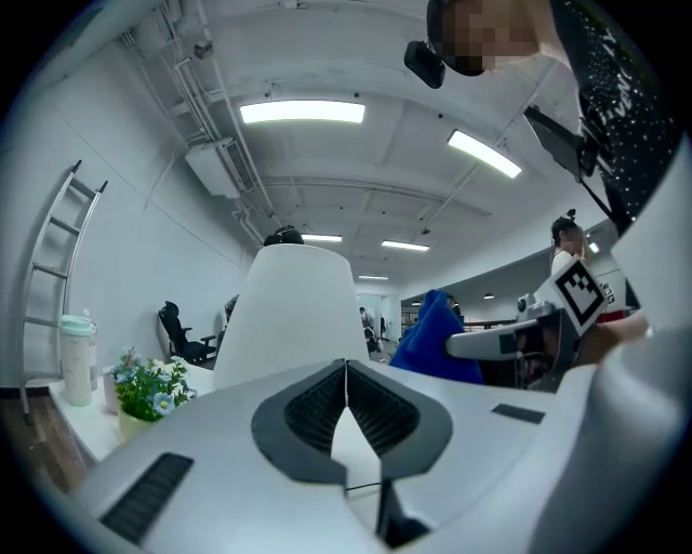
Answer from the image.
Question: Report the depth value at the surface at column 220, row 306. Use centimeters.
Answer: Approximately 294.3 cm.

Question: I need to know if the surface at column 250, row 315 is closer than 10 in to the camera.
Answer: yes

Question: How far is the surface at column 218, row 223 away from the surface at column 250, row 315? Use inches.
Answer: Just about 147.7 in.

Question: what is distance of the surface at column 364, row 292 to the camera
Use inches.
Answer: It's roughly 230.7 in from the lens.

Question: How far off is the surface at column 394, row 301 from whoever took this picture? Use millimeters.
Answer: Approximately 5518 mm.

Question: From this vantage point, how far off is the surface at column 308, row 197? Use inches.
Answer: I'd estimate 133.5 in.

